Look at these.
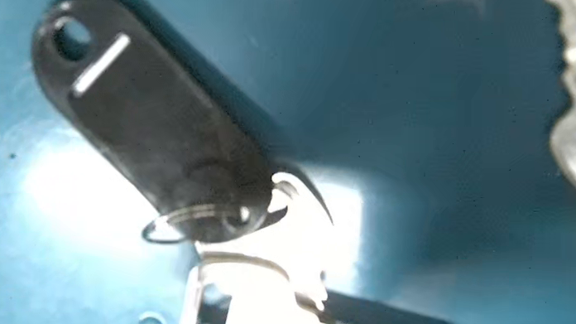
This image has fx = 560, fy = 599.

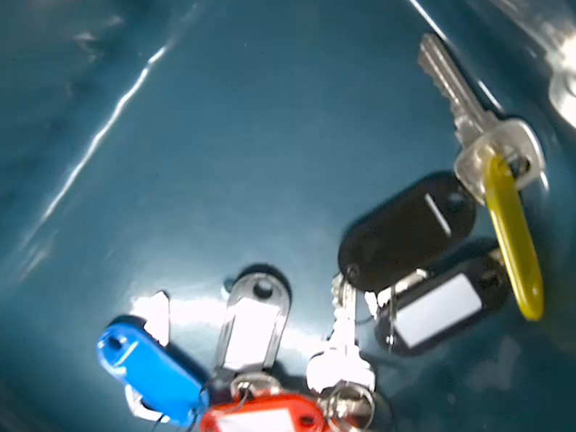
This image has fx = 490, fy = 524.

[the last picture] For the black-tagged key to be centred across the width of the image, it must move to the left.
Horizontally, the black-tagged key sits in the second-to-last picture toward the left.
